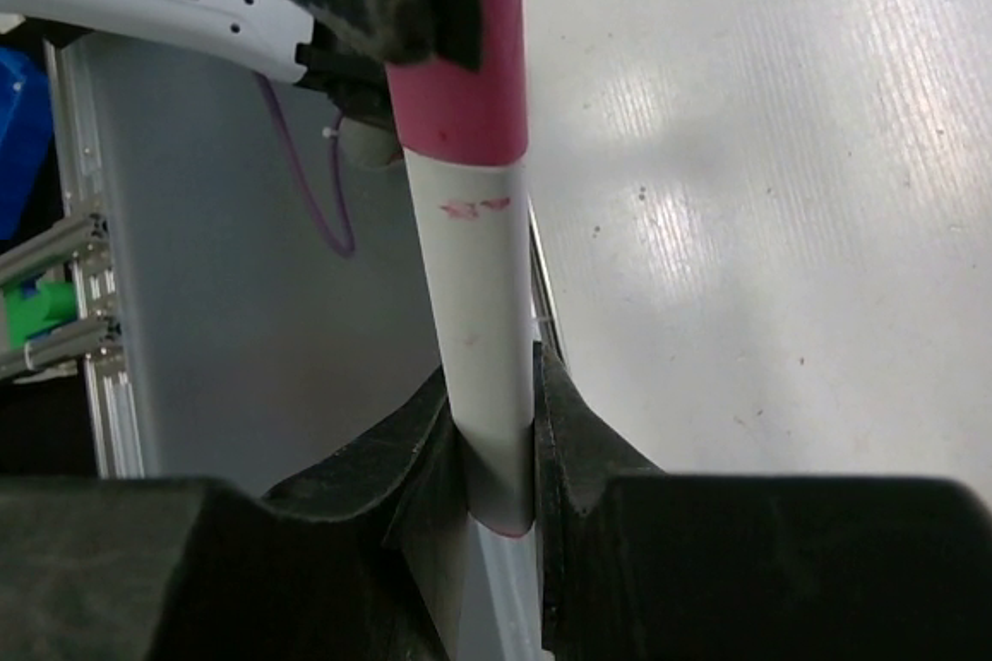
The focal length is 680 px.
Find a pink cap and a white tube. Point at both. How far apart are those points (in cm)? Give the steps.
Pink cap: at (458, 117), depth ≈ 7.2 cm
White tube: at (470, 208), depth ≈ 8.0 cm
Offset across the image ≈ 0.9 cm
Depth offset = 8.0 - 7.2 = 0.8 cm
Straight-line distance = sqrt(offset across the image^2 + depth offset^2) = sqrt(0.9^2 + 0.8^2) = 1.2 cm
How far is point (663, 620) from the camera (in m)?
0.031
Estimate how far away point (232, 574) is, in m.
0.037
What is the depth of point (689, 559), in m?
0.032
